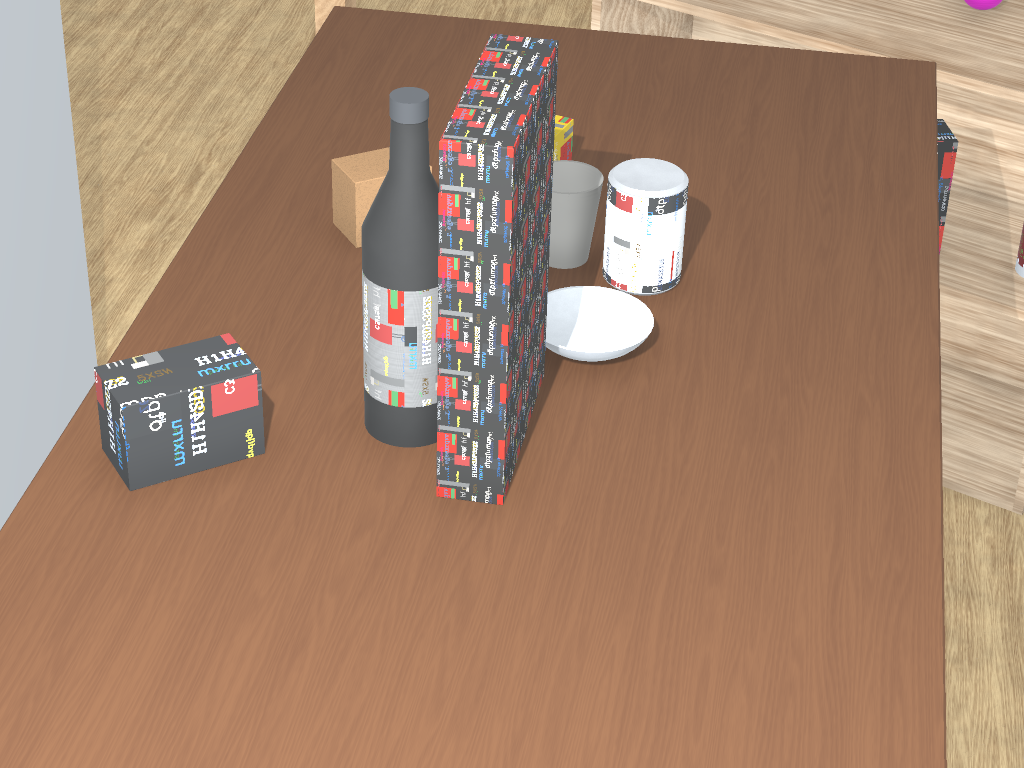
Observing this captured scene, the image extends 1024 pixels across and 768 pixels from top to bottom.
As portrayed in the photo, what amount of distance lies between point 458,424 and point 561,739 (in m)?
0.29

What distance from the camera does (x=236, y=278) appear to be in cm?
188.0

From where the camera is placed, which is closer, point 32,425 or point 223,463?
point 223,463

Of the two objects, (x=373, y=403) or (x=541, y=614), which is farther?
(x=373, y=403)

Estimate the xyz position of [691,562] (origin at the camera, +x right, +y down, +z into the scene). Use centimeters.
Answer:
(13.8, 13.7, 153.9)

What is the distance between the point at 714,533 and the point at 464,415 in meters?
0.22

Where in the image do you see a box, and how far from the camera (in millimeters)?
(180,410), 1580 millimeters

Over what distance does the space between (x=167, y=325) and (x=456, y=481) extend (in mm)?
369

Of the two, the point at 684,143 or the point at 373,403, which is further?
the point at 684,143

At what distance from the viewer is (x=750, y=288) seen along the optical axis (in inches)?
74.41

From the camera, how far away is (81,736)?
1.36 m

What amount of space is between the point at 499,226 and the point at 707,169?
2.235 feet

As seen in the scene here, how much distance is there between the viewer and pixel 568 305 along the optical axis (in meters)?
1.83

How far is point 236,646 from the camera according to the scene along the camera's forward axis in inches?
56.82

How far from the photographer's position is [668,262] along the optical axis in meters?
1.86

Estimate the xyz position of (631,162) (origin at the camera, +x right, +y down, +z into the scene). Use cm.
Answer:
(11.1, -20.6, 186.0)

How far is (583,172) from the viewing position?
1.91 meters

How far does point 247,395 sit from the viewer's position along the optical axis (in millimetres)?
1605
